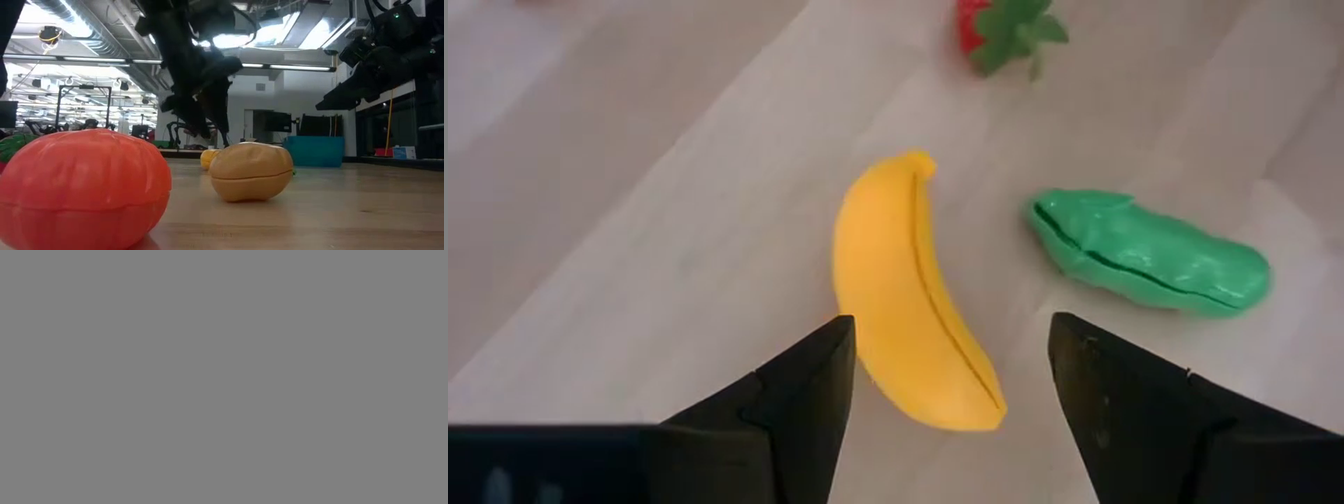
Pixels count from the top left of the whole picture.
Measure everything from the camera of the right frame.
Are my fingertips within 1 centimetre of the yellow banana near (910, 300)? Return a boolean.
False

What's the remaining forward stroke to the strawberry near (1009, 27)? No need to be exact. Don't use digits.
Seven centimetres

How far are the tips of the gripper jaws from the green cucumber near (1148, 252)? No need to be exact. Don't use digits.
Eight centimetres

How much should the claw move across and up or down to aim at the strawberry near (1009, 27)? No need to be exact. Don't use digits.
Right by three centimetres, then up by eight centimetres

